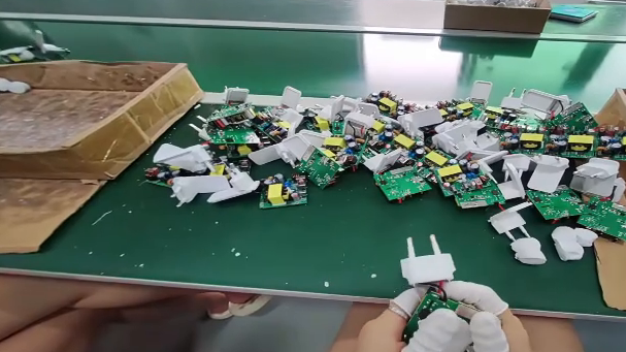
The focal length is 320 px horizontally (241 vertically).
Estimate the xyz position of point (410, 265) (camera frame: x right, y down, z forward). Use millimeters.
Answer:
(65, 79, 207)

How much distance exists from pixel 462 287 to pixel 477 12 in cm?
87.1

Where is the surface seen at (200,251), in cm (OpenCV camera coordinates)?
(-10.3, 9.8, 36.0)

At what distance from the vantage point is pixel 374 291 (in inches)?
11.02

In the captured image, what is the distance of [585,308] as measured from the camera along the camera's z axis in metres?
0.22

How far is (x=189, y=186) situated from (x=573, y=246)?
1.310 feet

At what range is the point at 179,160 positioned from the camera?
404 millimetres

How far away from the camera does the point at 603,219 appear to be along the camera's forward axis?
0.26m

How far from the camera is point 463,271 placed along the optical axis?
0.27m

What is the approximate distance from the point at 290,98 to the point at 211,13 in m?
1.50

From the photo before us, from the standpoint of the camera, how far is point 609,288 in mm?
225

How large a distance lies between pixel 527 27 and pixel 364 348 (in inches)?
36.57

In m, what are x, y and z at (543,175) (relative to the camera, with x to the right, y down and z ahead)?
(0.249, 0.000, 0.302)

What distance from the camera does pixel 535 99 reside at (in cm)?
34.3

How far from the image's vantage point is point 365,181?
0.38 m

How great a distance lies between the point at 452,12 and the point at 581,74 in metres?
2.25

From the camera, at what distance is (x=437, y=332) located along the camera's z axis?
171 mm

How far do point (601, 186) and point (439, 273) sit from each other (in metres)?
0.25
